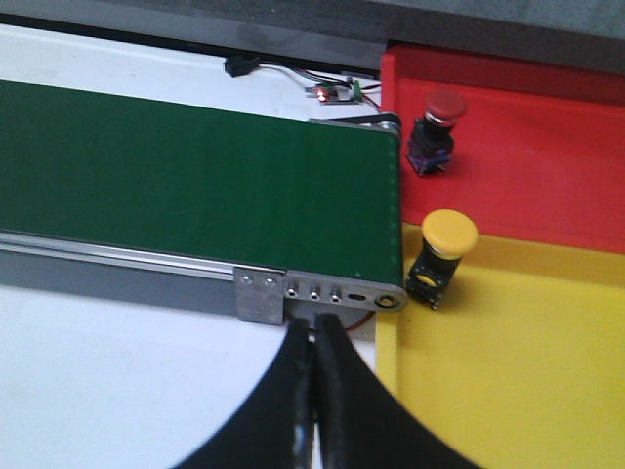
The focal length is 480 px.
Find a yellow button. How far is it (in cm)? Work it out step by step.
Location: (450, 232)
Opposite edges: (435, 211), (466, 253)
Apparent size = √((466 - 435)² + (253 - 211)²) = 52 px
True size ≈ 3.6 cm
Distance from the camera = focal length × true size / apparent size = 480 × 3.6 / 52 = 33.2 cm
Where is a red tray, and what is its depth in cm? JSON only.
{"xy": [534, 173], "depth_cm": 47.8}
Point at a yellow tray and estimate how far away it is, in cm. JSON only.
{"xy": [511, 371], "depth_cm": 35.0}
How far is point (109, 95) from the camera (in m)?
0.400
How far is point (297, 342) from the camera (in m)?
0.098
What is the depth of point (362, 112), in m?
0.526
